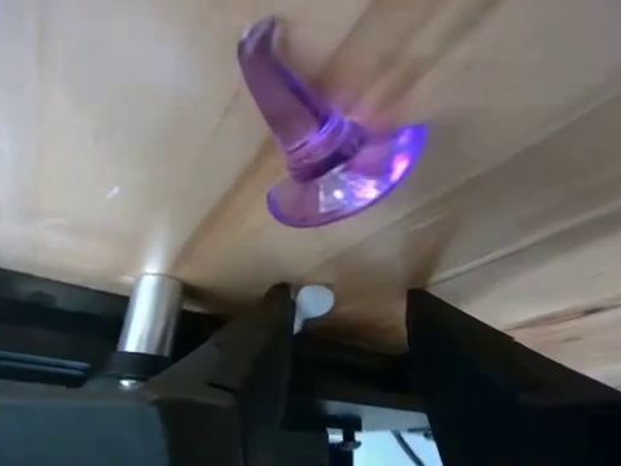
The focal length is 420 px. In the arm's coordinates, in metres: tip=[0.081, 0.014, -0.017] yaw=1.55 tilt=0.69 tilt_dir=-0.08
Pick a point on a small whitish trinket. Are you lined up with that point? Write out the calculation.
Small whitish trinket: at (313, 302)
Spot straight below the gripper: (355, 303)
Offset right in the image ≈ -0.011 m
Offset up in the image ≈ 0.005 m
Image right, in the arm's axes = (cos(yaw), sin(yaw)) = (cos(1.55), sin(1.55)) = (0.021, 1.000)
Image up, in the arm's axes = (-sin(yaw), cos(yaw)) = (-1.000, 0.021)
Move = offset right × image right + offset up × image up = -0.011 × (0.021, 1.000) + 0.005 × (-1.000, 0.021) = (-0.005, -0.011) m
New position = tip + move = (0.081, 0.014) + (-0.005, -0.011) = (0.076, 0.003) m
Length of the move = √((-0.005)² + (-0.011)²) = 0.012 m
Lined up (within 0.02 m)? 0.012 < 0.02, so yes
